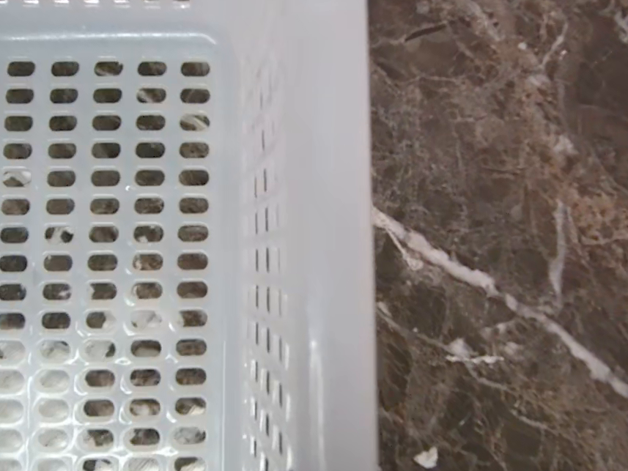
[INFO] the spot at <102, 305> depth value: 18 cm
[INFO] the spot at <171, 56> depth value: 18 cm
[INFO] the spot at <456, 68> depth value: 19 cm
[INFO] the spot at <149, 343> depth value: 18 cm
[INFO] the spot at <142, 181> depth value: 18 cm
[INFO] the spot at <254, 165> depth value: 16 cm
